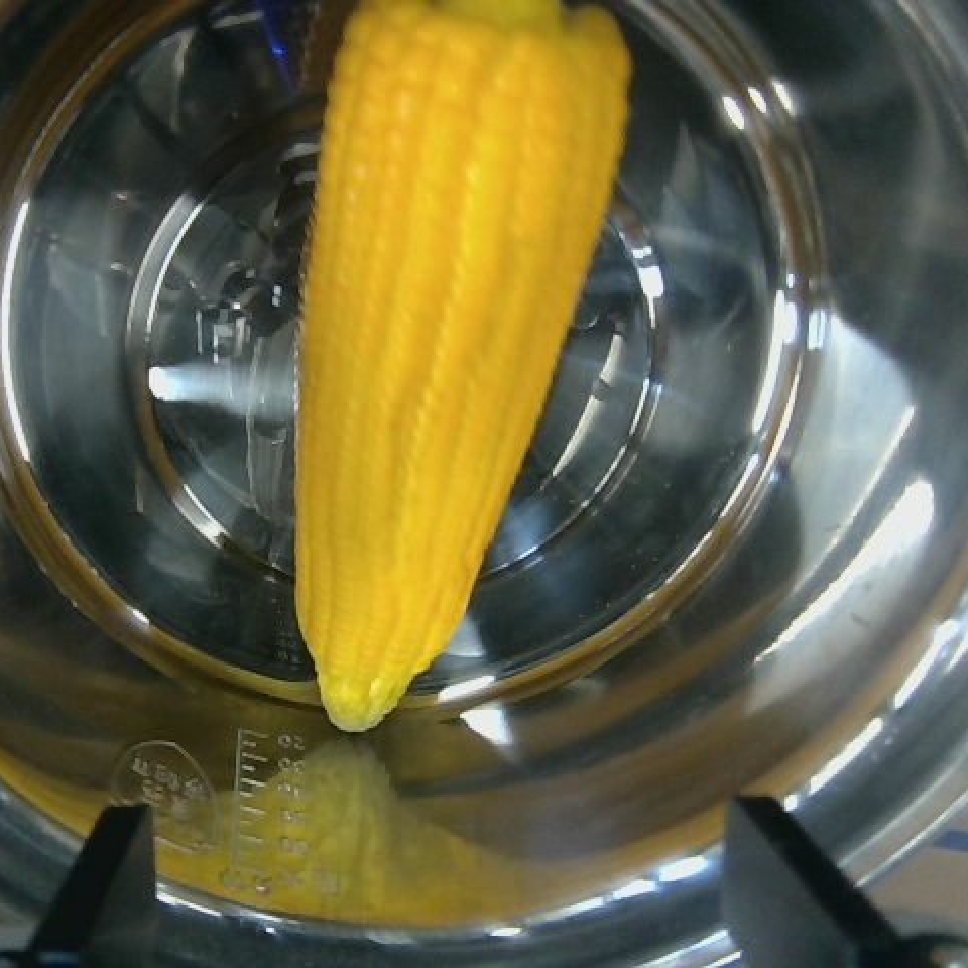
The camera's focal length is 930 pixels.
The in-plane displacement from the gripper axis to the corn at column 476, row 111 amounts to 0.01 m right and 0.12 m up.
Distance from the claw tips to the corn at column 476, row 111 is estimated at 0.12 m.
